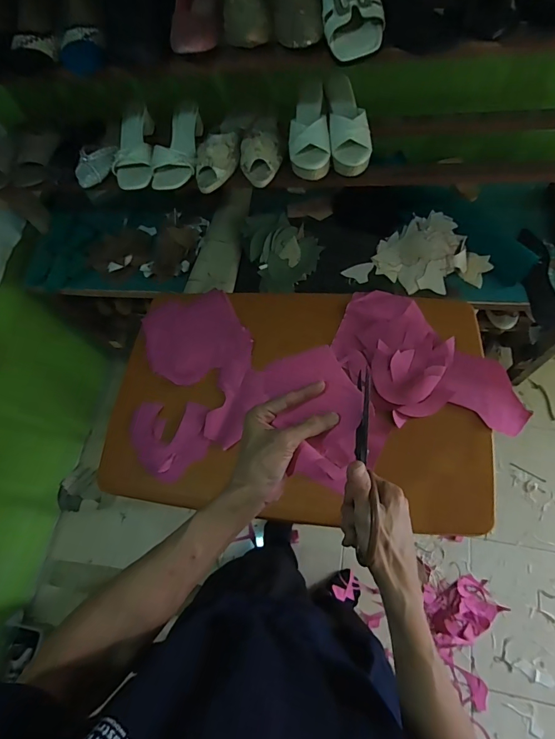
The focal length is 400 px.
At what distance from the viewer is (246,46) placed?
615 mm

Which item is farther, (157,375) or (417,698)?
(157,375)

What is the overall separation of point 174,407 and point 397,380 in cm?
44.9

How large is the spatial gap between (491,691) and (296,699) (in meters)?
1.188

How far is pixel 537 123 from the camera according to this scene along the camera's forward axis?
0.842 metres

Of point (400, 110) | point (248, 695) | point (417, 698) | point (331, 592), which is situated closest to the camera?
point (248, 695)

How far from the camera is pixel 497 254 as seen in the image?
3.035ft

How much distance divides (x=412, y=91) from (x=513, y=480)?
47.48 inches

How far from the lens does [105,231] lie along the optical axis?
46.38 inches

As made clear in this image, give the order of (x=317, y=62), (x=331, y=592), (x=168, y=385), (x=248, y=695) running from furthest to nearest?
(x=331, y=592) > (x=168, y=385) > (x=317, y=62) > (x=248, y=695)

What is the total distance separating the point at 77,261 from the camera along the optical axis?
1.140 metres

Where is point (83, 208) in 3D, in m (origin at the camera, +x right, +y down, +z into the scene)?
(-0.571, -0.476, 1.166)

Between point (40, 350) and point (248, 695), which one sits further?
point (40, 350)

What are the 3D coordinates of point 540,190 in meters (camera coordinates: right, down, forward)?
(0.683, -0.466, 1.028)

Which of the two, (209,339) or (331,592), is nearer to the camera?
(209,339)

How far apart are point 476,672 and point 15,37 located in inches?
70.94

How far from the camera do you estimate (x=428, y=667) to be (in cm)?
35.0

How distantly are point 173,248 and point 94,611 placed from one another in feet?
2.930

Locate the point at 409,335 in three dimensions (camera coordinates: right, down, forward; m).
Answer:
(0.268, -0.069, 0.801)

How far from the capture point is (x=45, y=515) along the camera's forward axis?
4.673 feet

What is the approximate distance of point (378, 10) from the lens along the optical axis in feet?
1.944

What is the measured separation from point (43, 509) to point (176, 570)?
1.297 meters

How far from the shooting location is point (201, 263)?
102.2cm
